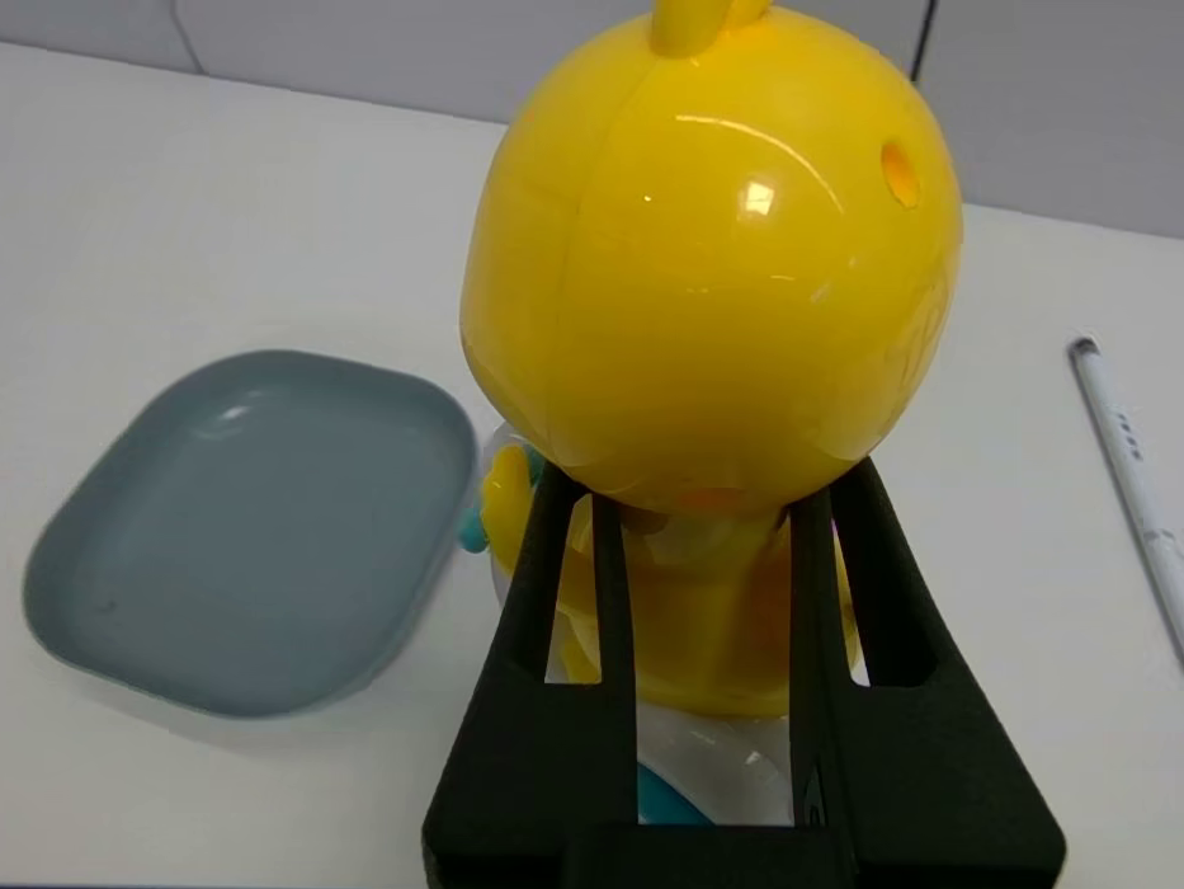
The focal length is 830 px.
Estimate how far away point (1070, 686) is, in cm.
25.6
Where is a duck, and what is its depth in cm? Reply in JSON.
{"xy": [710, 253], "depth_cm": 7.7}
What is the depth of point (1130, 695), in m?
0.25
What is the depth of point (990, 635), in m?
0.27
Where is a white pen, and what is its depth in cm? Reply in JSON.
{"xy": [1146, 507], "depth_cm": 28.9}
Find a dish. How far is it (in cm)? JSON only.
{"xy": [249, 531], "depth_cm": 29.7}
